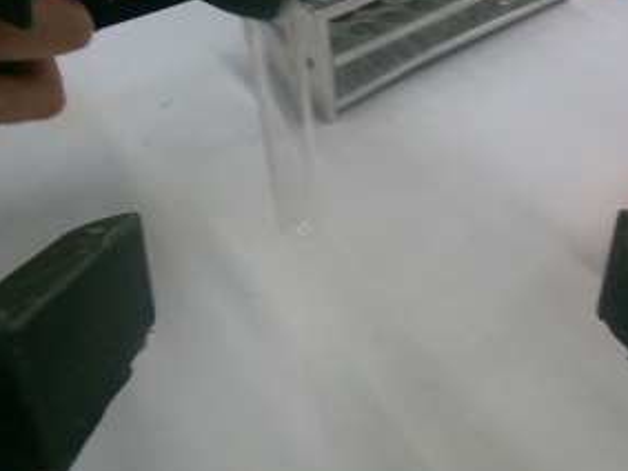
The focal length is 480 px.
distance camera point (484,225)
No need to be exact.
240 mm
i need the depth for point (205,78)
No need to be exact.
363 mm
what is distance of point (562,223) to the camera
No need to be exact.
236 mm
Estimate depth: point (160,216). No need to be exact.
272 mm
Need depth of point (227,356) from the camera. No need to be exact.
211 mm
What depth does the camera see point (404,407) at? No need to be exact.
186 mm
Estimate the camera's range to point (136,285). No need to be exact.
86 mm
